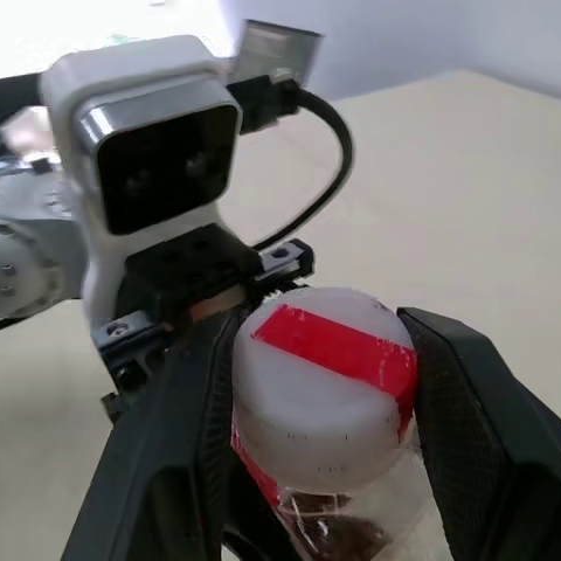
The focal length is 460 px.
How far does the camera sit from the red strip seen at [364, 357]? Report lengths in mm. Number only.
84
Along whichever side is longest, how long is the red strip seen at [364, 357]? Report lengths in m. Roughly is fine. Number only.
0.03
